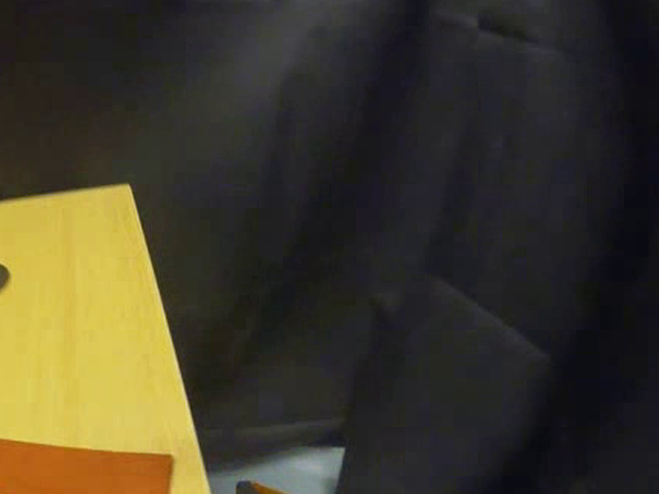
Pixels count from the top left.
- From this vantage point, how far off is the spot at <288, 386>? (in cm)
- Estimated at 75.3 cm.
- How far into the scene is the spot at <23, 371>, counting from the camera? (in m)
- Roughly 0.224 m from the viewpoint.
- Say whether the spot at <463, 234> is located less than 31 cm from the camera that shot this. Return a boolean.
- False
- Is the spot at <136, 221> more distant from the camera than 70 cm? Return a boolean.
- False
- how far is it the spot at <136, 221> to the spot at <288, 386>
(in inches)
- It's about 18.2 in.
